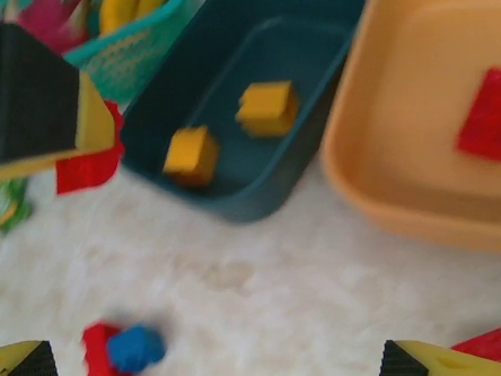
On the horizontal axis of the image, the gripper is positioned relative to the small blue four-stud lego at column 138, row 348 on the right.
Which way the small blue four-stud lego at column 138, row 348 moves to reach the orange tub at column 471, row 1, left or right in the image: right.
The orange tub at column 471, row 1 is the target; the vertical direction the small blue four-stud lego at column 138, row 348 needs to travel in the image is up.
